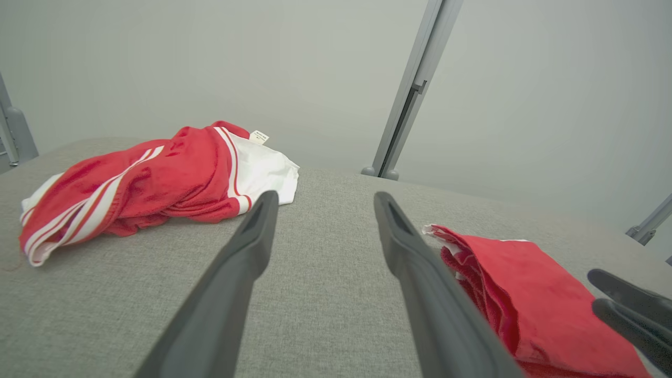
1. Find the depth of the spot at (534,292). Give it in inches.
The depth is 8.2 inches.
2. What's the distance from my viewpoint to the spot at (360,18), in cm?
Somewhere near 57.1 centimeters.
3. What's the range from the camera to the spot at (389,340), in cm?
It's roughly 20.8 centimeters from the lens.
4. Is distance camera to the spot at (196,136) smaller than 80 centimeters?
yes
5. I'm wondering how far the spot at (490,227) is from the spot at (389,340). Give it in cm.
That's roughly 26.6 centimeters.
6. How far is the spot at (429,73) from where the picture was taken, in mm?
641 millimeters, roughly.
